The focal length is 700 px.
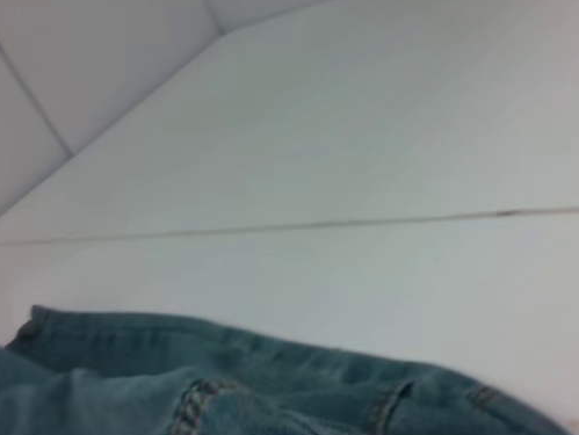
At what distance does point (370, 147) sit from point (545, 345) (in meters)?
0.293

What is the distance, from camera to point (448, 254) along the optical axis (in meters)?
0.411

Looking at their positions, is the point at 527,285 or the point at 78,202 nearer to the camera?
the point at 527,285

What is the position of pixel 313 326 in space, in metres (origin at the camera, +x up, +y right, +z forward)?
(-0.064, 0.014, 0.412)

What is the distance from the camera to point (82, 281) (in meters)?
0.639

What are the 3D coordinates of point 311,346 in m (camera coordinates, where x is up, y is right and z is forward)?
(-0.073, 0.012, 0.396)

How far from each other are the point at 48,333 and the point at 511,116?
15.34 inches

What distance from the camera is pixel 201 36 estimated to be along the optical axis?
3.937 ft

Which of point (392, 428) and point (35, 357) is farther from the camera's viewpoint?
point (35, 357)

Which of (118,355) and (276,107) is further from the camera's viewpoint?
(276,107)

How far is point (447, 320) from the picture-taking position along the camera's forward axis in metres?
0.364

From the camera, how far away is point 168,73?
3.773 ft

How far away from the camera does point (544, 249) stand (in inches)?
14.81

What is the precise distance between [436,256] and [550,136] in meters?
0.127

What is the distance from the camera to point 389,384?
33.4cm

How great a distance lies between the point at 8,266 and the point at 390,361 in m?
0.551

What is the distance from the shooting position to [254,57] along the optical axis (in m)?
1.021
